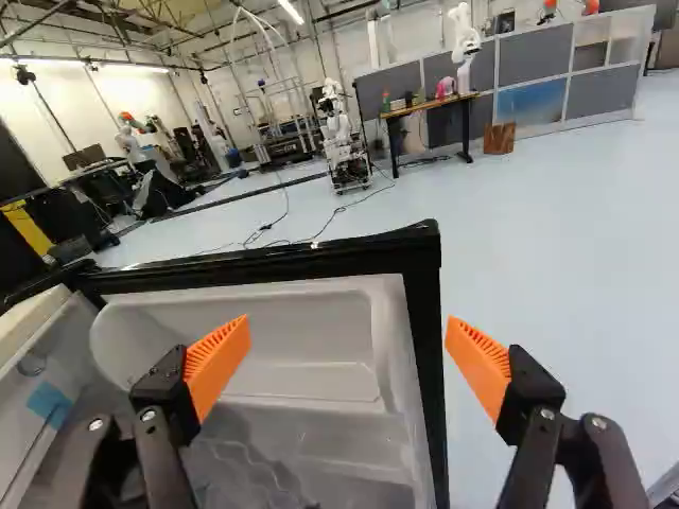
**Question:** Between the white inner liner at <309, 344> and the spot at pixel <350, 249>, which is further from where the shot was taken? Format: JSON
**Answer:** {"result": "white inner liner at <309, 344>"}

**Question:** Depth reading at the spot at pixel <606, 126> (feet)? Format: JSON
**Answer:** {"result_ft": 10.2}

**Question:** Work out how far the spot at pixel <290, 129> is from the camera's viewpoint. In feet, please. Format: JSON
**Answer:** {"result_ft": 20.2}

